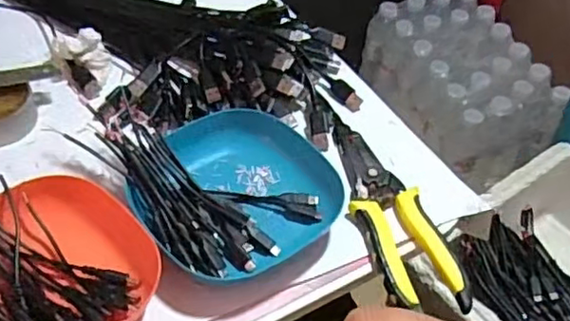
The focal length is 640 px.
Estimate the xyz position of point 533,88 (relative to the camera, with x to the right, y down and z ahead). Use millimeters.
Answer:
(395, -114, 1027)

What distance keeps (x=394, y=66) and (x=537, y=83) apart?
0.237 meters

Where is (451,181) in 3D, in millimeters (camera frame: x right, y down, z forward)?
(131, 17, 504)

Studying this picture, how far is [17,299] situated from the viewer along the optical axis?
0.401 m

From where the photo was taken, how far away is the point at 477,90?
3.342 feet

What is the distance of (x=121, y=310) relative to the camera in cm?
40.4

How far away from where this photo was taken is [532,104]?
101.7 cm

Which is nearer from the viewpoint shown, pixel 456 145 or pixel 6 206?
pixel 6 206

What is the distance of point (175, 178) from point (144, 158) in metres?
0.027

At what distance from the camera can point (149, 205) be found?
44.7 cm

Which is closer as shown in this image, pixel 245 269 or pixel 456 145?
pixel 245 269

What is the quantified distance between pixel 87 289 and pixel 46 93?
20.3cm

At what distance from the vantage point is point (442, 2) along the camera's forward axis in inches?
46.50

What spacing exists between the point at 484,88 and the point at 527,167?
12.10 inches

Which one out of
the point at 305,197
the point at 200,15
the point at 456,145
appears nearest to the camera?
the point at 305,197

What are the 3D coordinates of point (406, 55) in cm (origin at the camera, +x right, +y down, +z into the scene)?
(20.9, -18.1, 110.9)

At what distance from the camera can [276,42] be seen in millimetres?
572

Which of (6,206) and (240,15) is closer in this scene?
(6,206)

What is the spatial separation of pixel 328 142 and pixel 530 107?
605mm

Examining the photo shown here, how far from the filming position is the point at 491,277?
2.053 ft

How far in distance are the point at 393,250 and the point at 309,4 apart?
0.784 metres

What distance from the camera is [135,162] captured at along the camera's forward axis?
0.460 meters

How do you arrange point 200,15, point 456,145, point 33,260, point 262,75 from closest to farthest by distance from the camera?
point 33,260 < point 262,75 < point 200,15 < point 456,145
